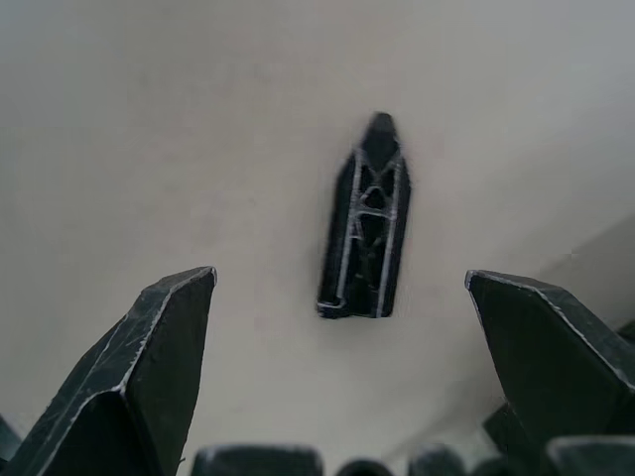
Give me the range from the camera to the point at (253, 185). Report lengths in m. ~0.145m
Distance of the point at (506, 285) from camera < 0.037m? No
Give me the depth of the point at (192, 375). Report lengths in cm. ~8.3cm
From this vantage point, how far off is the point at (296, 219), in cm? ~14.4cm
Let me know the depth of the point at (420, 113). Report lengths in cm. ~13.7cm
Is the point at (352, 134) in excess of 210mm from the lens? No
